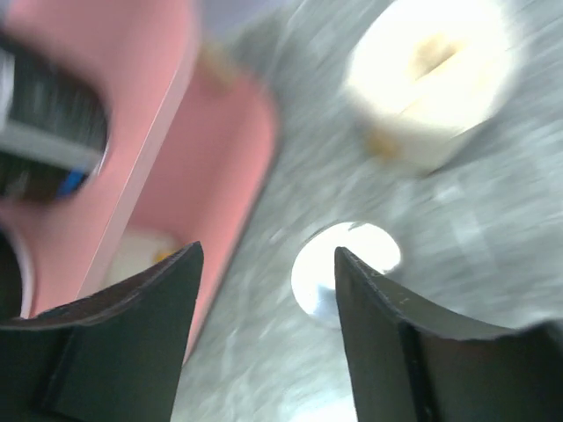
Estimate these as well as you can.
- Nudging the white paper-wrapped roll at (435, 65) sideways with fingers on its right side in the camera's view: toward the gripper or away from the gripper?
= toward the gripper
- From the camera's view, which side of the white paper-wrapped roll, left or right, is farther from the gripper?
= right
